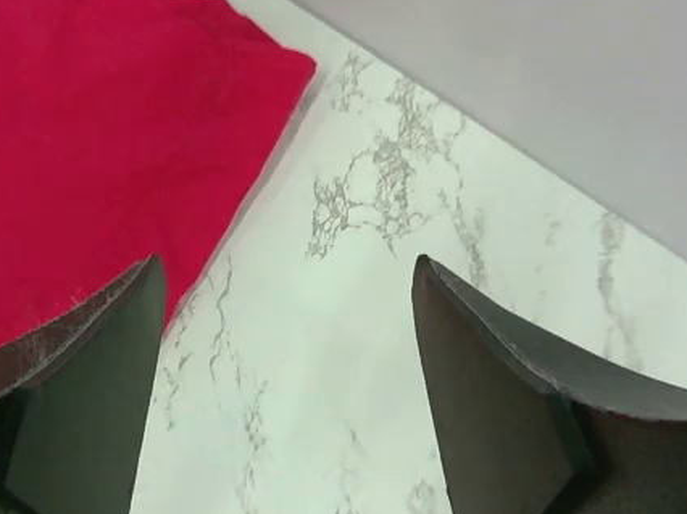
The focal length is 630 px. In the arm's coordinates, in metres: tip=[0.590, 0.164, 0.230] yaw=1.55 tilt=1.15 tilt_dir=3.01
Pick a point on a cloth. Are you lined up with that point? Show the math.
Cloth: at (34, 121)
Where the gripper would land if lowered straight down: (195, 326)
Offset right in the picture ≈ -0.091 m
Offset up in the picture ≈ 0.103 m
Picture right, in the arm's axes = (cos(yaw), sin(yaw)) = (cos(1.55), sin(1.55)) = (0.021, 1.000)
Picture up, in the arm's axes = (-sin(yaw), cos(yaw)) = (-1.000, 0.021)
Move = offset right × picture right + offset up × picture up = -0.091 × (0.021, 1.000) + 0.103 × (-1.000, 0.021) = (-0.105, -0.089) m
New position = tip + move = (0.590, 0.164) + (-0.105, -0.089) = (0.485, 0.075) m
Distance to move = √((-0.105)² + (-0.089)²) = 0.138 m
Lined up (within 0.02 m)? 0.138 ≥ 0.02, so no
